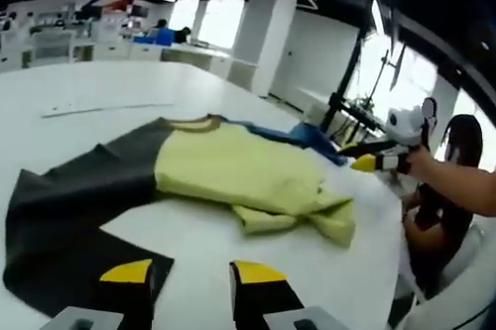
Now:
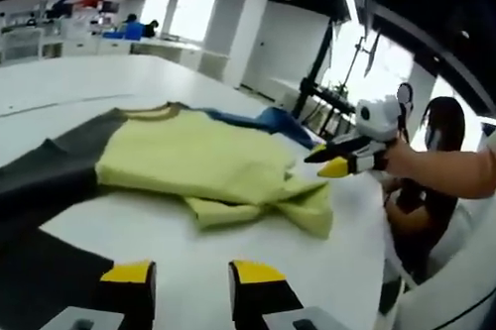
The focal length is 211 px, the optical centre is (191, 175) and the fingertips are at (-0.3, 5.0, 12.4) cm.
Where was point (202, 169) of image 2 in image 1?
[244, 181]
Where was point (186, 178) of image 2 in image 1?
[234, 189]
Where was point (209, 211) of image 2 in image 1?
[255, 219]
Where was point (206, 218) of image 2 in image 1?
[252, 225]
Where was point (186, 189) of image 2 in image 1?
[234, 199]
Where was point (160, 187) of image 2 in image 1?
[211, 196]
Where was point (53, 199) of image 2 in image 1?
[110, 202]
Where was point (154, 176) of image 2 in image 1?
[205, 186]
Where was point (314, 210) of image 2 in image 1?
[341, 222]
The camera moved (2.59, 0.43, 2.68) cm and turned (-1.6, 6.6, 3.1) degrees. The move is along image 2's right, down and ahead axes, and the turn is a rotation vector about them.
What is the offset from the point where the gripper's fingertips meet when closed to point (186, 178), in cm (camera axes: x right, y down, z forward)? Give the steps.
Same point in image 1: (234, 189)
Lens distortion: small
Without the rotation = (234, 189) rotated by (1.6, -6.6, -3.1) degrees = (210, 181)
Parallax in x = 210 - 186 = 24 px
Pixels from centre = 210 - 191 = 19 px
Depth = (focal length * move right - pixels from centre * move ahead) / parallax = (211 * 2.59 - 19 * 2.68) / 24 = (546.49 - 50.92) / 24 = 495.57 / 24 = 20.6 cm
Right of the camera = (x - centre x) * depth / focal length = (186 - 191) * 20.6 / 211 = -0.5 cm
Down from the camera = (y - centre y) * depth / focal length = (178 - 175) * 20.6 / 211 = 0.3 cm
Offset = (right, down, depth) - fingertips = (-0.5, 0.3, 20.6) - (-0.3, 5.0, 12.4) = (-0.2, -4.7, 8.2) cm
Between the fingers? no
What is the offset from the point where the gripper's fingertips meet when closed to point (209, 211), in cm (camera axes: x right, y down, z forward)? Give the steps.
Same point in image 1: (255, 219)
Lens distortion: too large to triangulate
Depth ~ 18.2 cm
Right of the camera = (x - centre x) * depth / focal length = (209 - 191) * 18.2 / 211 = 1.6 cm
Down from the camera = (y - centre y) * depth / focal length = (211 - 175) * 18.2 / 211 = 3.1 cm
Offset = (right, down, depth) - fingertips = (1.6, 3.1, 18.2) - (-0.3, 5.0, 12.4) = (1.9, -1.9, 5.8) cm
Between the fingers? no
